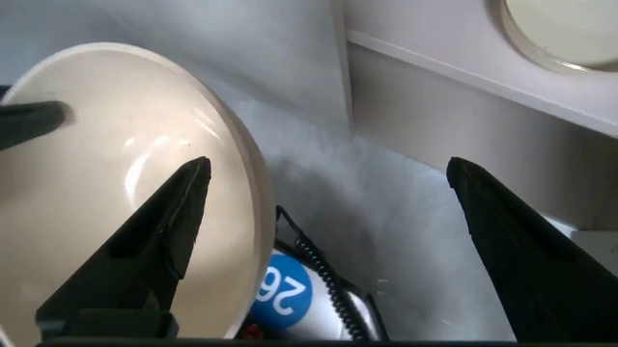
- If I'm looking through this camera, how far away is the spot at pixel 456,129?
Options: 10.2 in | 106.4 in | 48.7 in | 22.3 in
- 22.3 in
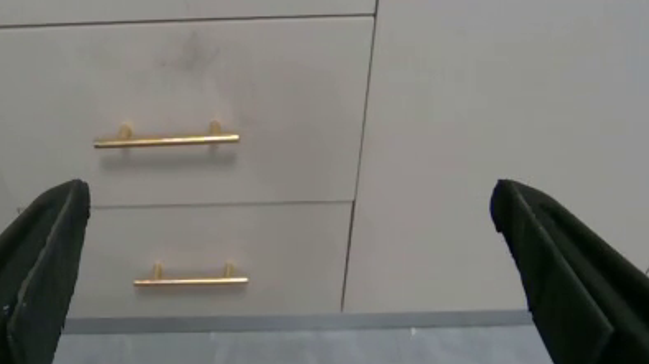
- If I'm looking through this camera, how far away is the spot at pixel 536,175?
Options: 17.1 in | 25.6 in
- 25.6 in
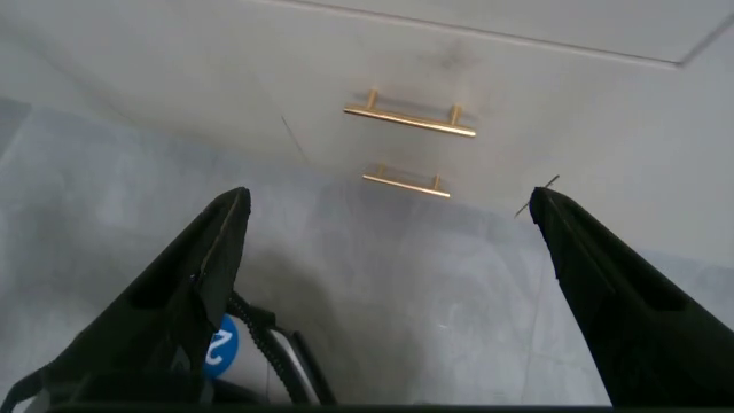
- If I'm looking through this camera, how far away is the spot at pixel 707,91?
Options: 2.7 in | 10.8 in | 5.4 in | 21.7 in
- 10.8 in
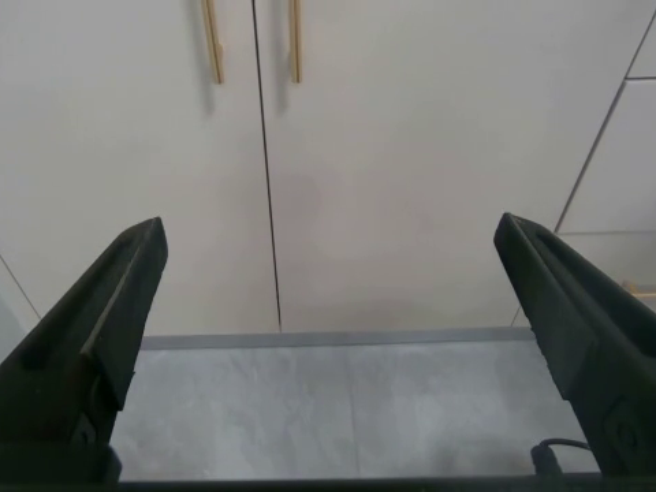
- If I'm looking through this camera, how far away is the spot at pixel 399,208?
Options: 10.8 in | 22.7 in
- 22.7 in
